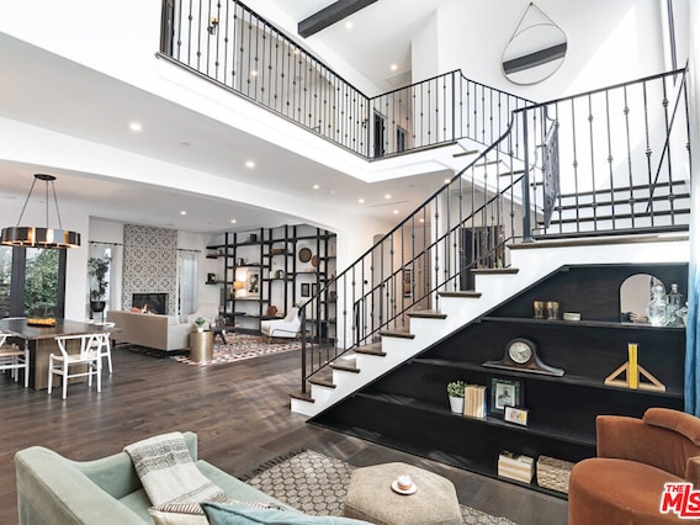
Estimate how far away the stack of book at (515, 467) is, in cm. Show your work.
Endpoints: (497, 463), (533, 471)
Real span ≈ 28.3 cm
Span in the image = √((533 - 497)² + (471 - 463)²) = 37 px
Focal length ≈ 370 px
Distance from the camera = focal length · real span / span in the image = 370 · 28.3 / 37 = 283.0 cm
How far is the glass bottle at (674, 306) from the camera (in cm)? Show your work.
Endpoints: (675, 283), (675, 325)
Real span ≈ 27.4 cm
Span in the image = 325 - 283 = 42 px
Distance from the camera = focal length · real span / span in the image = 370 · 27.4 / 42 = 241.4 cm
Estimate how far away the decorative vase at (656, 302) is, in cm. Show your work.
Endpoints: (657, 279), (657, 326)
Real span ≈ 30.7 cm
Span in the image = 326 - 279 = 47 px
Distance from the camera = focal length · real span / span in the image = 370 · 30.7 / 47 = 241.7 cm
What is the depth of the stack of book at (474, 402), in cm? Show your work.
Endpoints: (474, 384), (474, 418)
Real span ≈ 27.4 cm
Span in the image = 418 - 384 = 34 px
Distance from the camera = focal length · real span / span in the image = 370 · 27.4 / 34 = 298.2 cm
